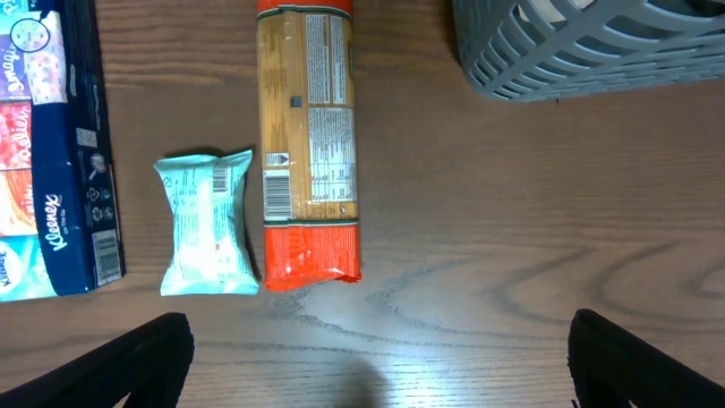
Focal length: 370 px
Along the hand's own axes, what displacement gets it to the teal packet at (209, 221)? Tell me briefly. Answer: You'd move 13.2 cm left, 7.8 cm down and 20.3 cm forward.
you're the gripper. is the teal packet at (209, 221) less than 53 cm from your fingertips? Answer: Yes.
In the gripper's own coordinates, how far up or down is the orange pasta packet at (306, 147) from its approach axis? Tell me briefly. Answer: Shift 2.2 cm down.
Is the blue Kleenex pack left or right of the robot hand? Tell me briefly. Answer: Left, as far as I can tell.
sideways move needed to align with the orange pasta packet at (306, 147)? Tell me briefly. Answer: Should be 4.9 cm left.
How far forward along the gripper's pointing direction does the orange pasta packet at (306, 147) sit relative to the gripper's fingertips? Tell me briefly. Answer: About 23.0 cm.
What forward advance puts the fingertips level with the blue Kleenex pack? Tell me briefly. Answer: It's 20.6 cm.
